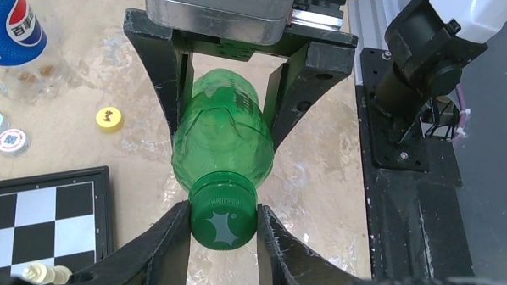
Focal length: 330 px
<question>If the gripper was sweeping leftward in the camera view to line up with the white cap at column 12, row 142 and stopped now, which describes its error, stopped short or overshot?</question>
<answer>stopped short</answer>
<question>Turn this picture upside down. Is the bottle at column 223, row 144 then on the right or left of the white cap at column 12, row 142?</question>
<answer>left</answer>
